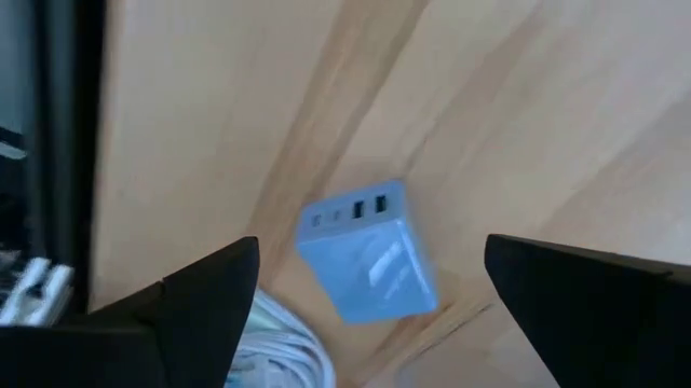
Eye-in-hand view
hand lateral shift for the blue charger block at (358,244) = 0.005 m left
end effector to the blue charger block at (358,244) axial = 0.025 m
